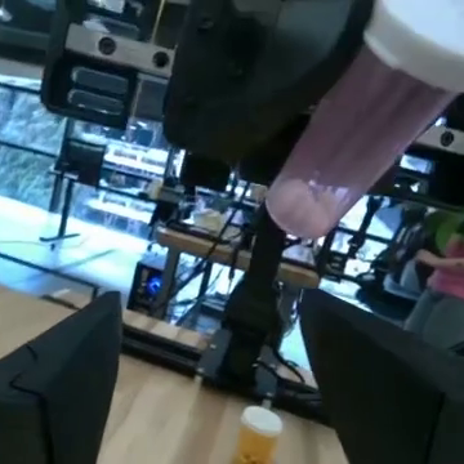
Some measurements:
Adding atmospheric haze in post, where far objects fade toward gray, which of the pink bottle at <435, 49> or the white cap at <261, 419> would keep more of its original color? the pink bottle
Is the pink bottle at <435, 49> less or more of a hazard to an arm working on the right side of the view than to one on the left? more
